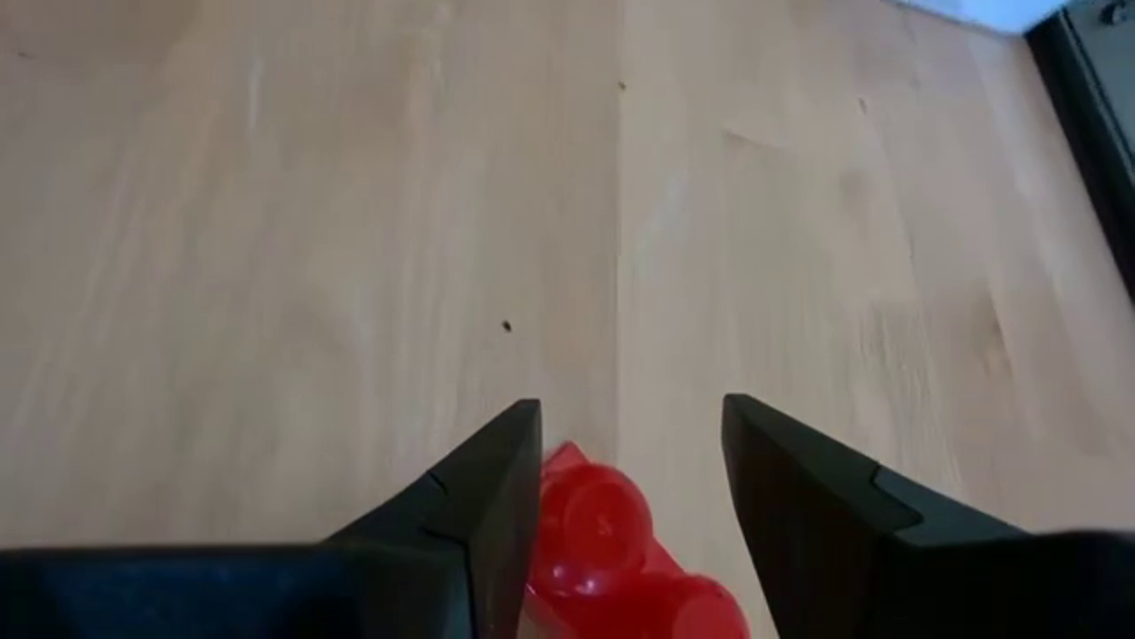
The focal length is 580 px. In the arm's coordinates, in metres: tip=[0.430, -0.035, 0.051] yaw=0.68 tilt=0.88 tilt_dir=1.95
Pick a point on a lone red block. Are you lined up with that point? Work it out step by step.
Lone red block: at (603, 535)
Where the gripper would land if it went straight down: (585, 451)
Error right in the image ≈ 0.003 m
Error up in the image ≈ -0.018 m
Image right, in the arm's axes = (cos(yaw), sin(yaw)) = (cos(0.68), sin(0.68)) = (0.778, 0.629)
Image up, in the arm's axes = (-sin(yaw), cos(yaw)) = (-0.629, 0.778)
Move = error right · image right + error up · image up = 0.003 · (0.778, 0.629) + (-0.018) · (-0.629, 0.778) = (0.014, -0.012) m
Target = tip + move = (0.430, -0.035) + (0.014, -0.012) = (0.444, -0.047) m
Length of the move = √(0.014² + (-0.012)²) = 0.018 m
Lined up (within 0.02 m)? 0.018 < 0.02, so yes
